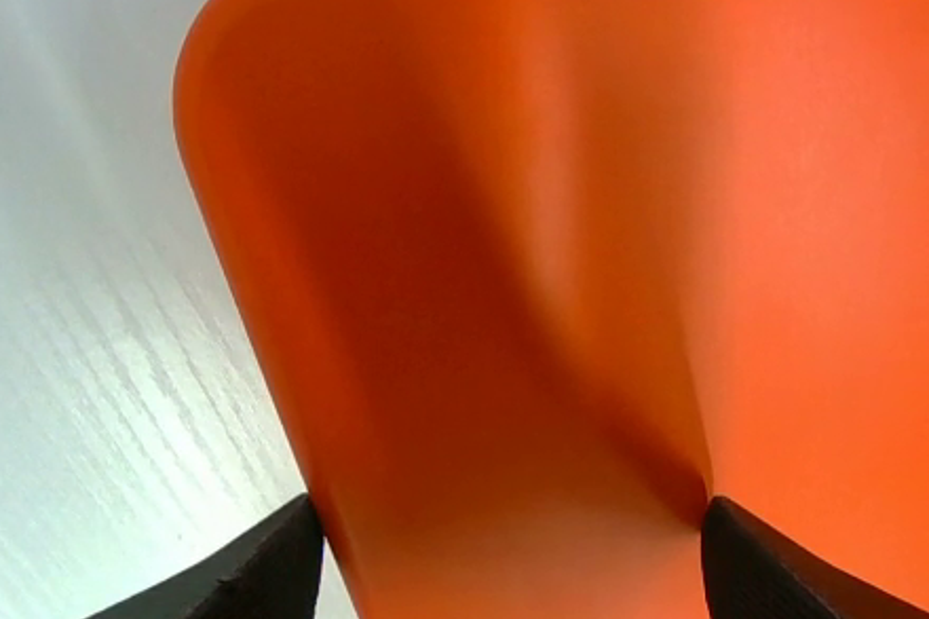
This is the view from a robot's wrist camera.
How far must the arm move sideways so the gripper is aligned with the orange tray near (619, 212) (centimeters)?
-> Right by 1.6 cm.
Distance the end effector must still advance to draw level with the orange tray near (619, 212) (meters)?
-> 0.016 m.
